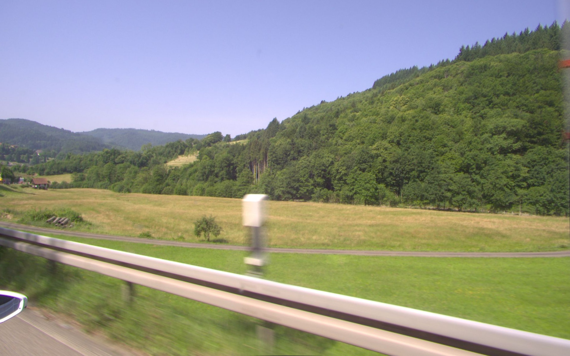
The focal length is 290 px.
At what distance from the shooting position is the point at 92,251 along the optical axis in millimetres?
35796

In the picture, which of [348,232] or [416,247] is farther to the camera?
[348,232]

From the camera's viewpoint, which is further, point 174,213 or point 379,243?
point 174,213

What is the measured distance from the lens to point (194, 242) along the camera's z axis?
47608 millimetres

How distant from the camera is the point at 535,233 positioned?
57607mm

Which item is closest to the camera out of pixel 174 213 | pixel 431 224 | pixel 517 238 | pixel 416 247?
pixel 416 247

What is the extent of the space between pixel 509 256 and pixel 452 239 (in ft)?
34.5

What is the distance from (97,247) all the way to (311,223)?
4111 cm

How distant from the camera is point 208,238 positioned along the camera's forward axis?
5036 centimetres

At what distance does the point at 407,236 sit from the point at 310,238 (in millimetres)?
18633

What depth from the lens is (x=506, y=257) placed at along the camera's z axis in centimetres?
4239

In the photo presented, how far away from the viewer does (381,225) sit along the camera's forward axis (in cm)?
6375

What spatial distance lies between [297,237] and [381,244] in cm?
1502

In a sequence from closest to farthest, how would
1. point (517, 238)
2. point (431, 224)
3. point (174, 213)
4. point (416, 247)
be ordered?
point (416, 247)
point (517, 238)
point (431, 224)
point (174, 213)

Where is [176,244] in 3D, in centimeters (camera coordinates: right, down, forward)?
(-1696, 918, 4547)

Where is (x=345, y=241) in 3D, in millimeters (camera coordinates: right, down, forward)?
(10569, 9993, 51688)

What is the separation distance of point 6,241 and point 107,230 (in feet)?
179

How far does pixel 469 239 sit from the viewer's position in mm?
53416

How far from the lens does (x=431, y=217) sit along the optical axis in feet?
258

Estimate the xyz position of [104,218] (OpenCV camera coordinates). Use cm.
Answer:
(-4392, 829, 7093)

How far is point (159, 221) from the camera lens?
7026 centimetres

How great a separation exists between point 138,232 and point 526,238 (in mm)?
73287
